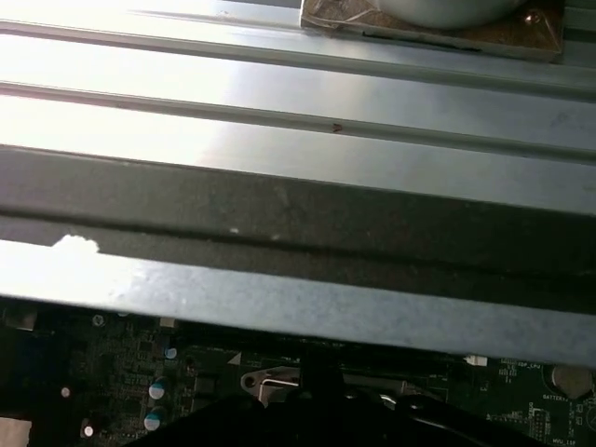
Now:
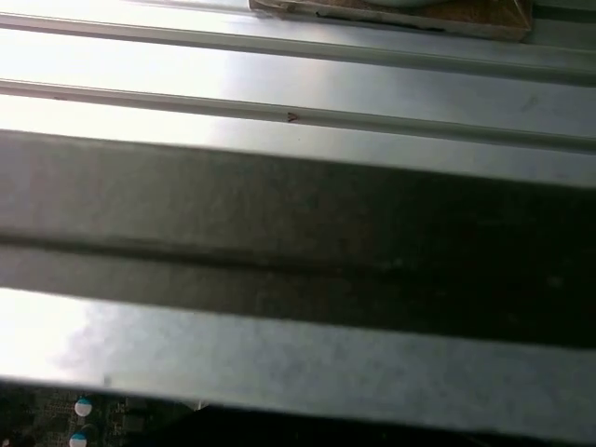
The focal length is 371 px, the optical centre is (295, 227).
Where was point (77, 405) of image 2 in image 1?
[151, 389]
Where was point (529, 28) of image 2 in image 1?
[559, 50]
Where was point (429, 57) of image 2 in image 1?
[465, 75]
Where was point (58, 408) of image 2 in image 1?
[130, 391]
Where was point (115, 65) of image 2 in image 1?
[173, 77]
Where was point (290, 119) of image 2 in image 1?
[335, 130]
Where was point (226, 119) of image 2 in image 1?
[277, 129]
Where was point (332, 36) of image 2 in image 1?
[373, 54]
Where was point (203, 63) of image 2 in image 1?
[255, 77]
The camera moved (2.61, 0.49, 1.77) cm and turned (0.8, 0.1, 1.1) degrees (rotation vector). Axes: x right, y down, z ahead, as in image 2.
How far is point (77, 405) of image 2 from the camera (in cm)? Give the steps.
Match in image 1: (151, 389)
Lens distortion: small
Without the rotation = (151, 389) rotated by (-0.8, -0.1, -1.1) degrees = (153, 398)
Parallax in x = 153 - 77 = 76 px
Pixels from centre = 153 - 295 = -142 px
Depth = (focal length × move right - pixels from centre × move ahead) / parallax = (371 × 2.61 - (-142) × 1.77) / 76 = (968.31 - (-251.34)) / 76 = 1219.65 / 76 = 16.0 cm
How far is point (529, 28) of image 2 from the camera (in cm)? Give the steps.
Match in image 1: (559, 50)
Lens distortion: small
Without the rotation = (559, 50) rotated by (-0.8, -0.1, -1.1) degrees = (553, 52)
Parallax in x = 553 - 529 = 24 px
Pixels from centre = 553 - 295 = 258 px
Depth = (focal length × move right - pixels from centre × move ahead) / parallax = (371 × 2.61 - 258 × 1.77) / 24 = (968.31 - 456.66) / 24 = 511.65 / 24 = 21.3 cm
